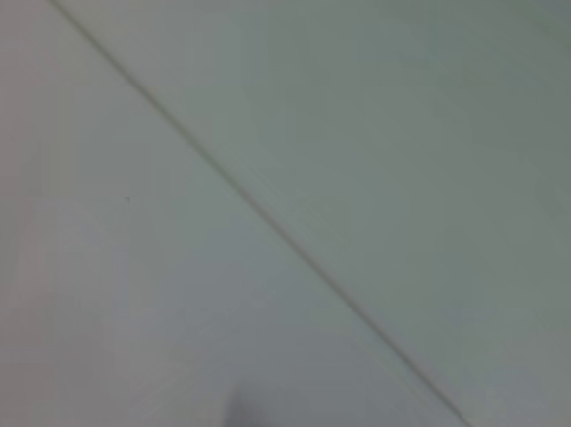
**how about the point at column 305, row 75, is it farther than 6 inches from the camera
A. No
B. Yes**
B

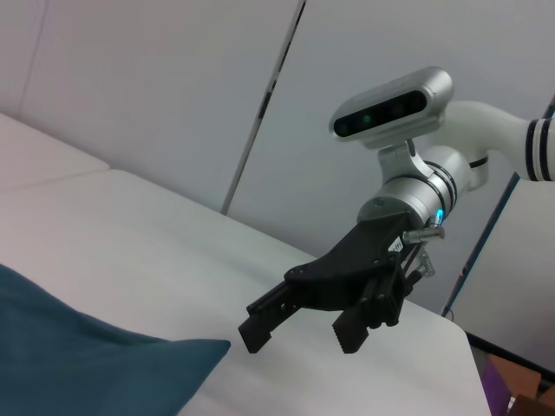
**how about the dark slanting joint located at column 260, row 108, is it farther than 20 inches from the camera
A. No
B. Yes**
B

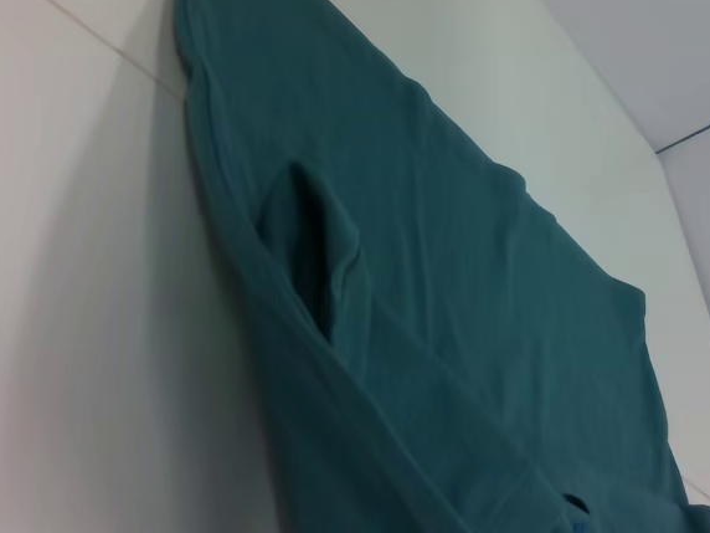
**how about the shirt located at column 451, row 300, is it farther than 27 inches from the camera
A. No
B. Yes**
A

